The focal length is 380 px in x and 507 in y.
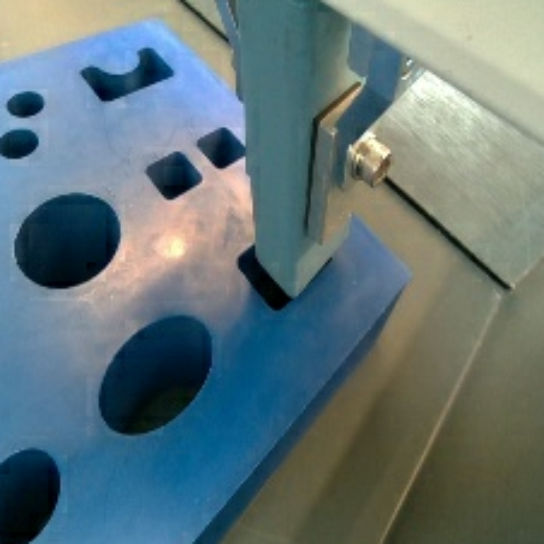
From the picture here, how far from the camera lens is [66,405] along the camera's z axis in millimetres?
133

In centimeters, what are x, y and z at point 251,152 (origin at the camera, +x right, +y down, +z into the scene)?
(-0.8, -3.3, 13.9)

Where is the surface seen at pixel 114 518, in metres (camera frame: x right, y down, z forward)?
(-0.050, 0.058, 0.119)

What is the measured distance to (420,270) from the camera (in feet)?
0.855

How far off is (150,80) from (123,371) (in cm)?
16.9

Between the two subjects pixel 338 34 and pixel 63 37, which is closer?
pixel 338 34

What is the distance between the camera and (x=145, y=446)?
0.131 metres

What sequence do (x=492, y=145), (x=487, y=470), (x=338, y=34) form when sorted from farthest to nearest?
(x=492, y=145)
(x=487, y=470)
(x=338, y=34)

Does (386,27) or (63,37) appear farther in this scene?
(63,37)

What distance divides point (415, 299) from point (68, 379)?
0.202 meters

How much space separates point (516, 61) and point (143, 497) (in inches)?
5.16

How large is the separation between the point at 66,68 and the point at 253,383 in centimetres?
18.9

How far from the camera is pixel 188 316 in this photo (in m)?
0.158

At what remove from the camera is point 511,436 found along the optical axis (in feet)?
0.519

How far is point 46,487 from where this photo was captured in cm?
13.8

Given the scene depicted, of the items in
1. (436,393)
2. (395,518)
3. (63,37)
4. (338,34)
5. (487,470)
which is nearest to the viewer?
(338,34)

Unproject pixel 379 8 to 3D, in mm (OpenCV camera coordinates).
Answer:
(21, -38, 71)

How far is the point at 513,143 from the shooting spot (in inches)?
10.36

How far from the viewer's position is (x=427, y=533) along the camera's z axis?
15.7 centimetres

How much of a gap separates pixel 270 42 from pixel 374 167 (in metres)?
0.043

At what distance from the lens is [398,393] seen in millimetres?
212

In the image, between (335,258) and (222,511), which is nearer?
(222,511)

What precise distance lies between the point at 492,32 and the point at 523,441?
5.38 inches
